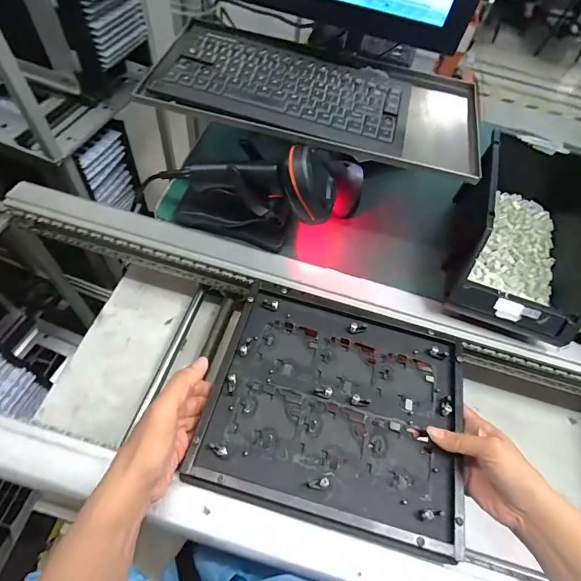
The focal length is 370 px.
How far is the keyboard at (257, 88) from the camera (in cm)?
45.6
